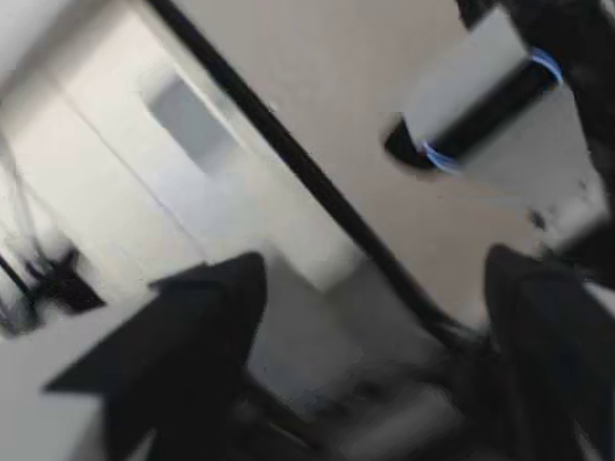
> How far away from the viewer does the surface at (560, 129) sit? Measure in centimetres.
That's 32.1 cm.
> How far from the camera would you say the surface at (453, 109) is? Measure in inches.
It's 12.5 in away.
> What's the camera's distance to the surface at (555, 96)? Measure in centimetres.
Looks like 31.0 cm.
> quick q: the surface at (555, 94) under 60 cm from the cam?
yes
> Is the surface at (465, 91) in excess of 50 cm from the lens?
no
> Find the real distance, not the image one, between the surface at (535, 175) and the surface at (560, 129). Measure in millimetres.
roughly 22 mm
